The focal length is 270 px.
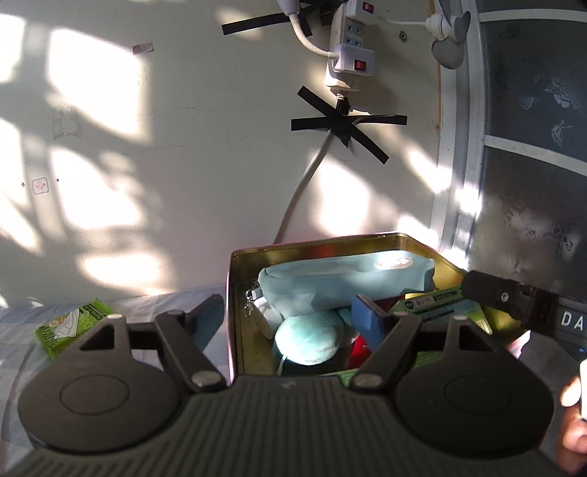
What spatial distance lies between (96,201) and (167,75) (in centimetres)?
21.4

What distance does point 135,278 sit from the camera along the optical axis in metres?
0.405

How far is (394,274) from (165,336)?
25.2 cm

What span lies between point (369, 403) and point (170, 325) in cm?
6.9

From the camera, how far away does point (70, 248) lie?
34.7 centimetres

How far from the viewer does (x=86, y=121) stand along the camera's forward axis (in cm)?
29.1

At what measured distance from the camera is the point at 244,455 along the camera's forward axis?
0.038 m

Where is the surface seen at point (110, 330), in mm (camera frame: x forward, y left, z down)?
(78, 63, 33)

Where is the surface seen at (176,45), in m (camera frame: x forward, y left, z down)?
(0.296, 0.157, -0.271)

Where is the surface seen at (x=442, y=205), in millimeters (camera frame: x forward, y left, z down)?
(530, -342, -67)

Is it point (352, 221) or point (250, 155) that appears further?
point (352, 221)

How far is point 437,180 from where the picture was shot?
1.743 feet

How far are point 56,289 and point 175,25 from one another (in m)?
0.480

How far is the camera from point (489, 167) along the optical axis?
436 millimetres

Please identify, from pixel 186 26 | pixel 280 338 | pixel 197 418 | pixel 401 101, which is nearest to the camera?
pixel 197 418

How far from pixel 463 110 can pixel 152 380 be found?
2.053ft

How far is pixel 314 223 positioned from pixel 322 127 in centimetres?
16.3

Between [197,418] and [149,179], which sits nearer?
[197,418]

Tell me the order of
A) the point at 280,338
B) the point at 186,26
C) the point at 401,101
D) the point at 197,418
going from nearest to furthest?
the point at 197,418 → the point at 280,338 → the point at 186,26 → the point at 401,101

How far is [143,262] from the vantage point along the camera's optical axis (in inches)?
15.77

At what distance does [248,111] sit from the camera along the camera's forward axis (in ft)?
1.214

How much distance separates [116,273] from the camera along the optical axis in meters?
0.390
